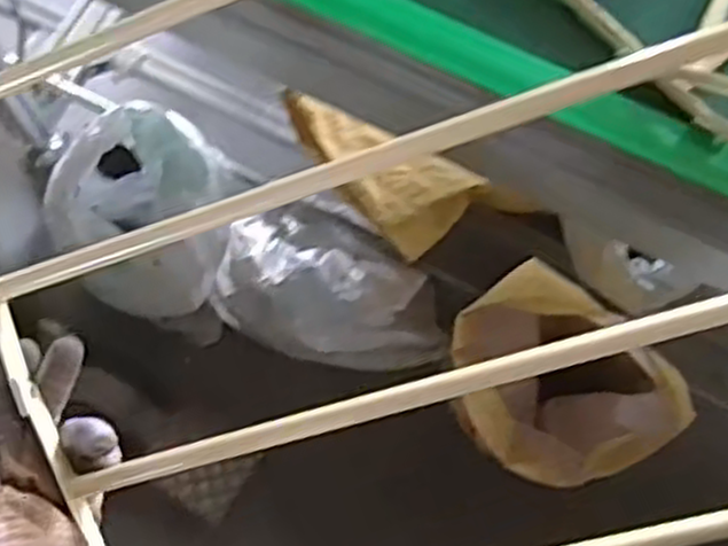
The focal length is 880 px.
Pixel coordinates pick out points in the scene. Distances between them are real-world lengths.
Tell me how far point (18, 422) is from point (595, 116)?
47.7 centimetres

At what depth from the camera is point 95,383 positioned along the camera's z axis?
1.290 m

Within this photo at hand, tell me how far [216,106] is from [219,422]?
2.058 ft

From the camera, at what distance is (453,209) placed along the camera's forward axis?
4.399 feet

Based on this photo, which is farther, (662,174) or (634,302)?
(634,302)

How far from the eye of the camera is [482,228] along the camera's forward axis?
1.487 meters

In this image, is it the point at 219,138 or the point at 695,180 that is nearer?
the point at 695,180

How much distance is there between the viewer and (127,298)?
4.770ft

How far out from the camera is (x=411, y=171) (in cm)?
136.9

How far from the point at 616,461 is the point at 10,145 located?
117.4cm

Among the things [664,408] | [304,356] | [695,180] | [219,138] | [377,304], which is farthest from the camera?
[219,138]

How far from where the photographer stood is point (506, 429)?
115.3cm

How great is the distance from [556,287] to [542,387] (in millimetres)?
223

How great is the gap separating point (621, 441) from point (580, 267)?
442 millimetres

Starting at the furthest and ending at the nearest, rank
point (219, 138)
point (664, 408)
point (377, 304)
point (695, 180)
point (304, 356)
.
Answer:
point (219, 138)
point (304, 356)
point (377, 304)
point (664, 408)
point (695, 180)

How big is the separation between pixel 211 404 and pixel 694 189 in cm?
87.9

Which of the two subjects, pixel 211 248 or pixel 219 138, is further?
pixel 219 138

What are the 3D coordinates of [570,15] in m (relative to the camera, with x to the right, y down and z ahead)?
(0.171, -0.214, 0.737)

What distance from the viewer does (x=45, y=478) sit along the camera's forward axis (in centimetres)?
51.2

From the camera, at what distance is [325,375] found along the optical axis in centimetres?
148.2

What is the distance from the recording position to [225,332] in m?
1.595

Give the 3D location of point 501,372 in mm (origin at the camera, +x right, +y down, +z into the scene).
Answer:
(84, 60, 540)

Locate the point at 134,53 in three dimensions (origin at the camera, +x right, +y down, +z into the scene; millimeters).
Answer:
(-421, -404, 1604)
